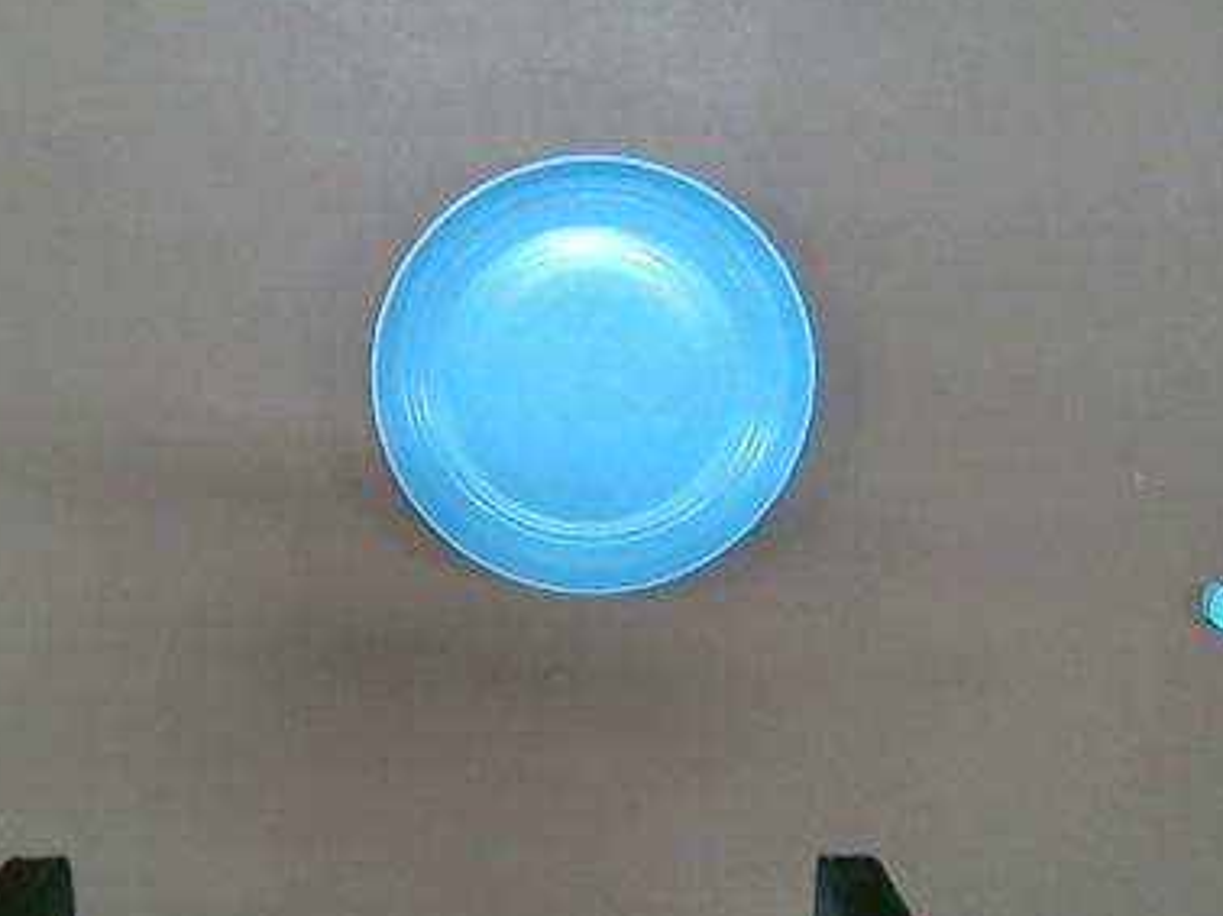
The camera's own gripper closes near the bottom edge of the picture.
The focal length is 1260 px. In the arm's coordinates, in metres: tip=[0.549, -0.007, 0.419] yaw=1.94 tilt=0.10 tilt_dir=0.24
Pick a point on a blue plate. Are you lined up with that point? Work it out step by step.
Blue plate: at (593, 373)
Where the gripper would land: (516, 378)
Gap right in the image ≈ 0.036 m
Gap up in the image ≈ 0.001 m
Image right, in the arm's axes = (cos(yaw), sin(yaw)) = (cos(1.94), sin(1.94)) = (-0.361, 0.933)
Image up, in the arm's axes = (-sin(yaw), cos(yaw)) = (-0.933, -0.361)
Move = gap right * image right + gap up * image up = 0.036 * (-0.361, 0.933) + 0.001 * (-0.933, -0.361) = (-0.014, 0.033) m
Target = tip + move = (0.549, -0.007) + (-0.014, 0.033) = (0.535, 0.026) m
Length of the move = sqrt((-0.014)^2 + 0.033^2) = 0.036 m
Lined up (within 0.02 m)? 0.036 >= 0.02, so no
